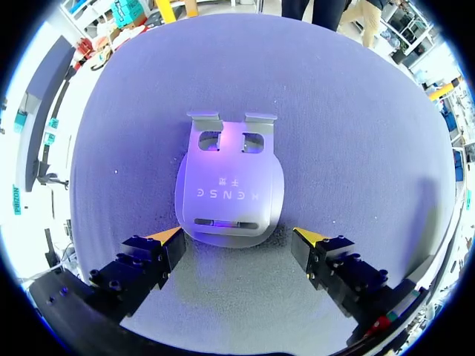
The real width of the metal phone stand at (230, 185) is roughly three inches.
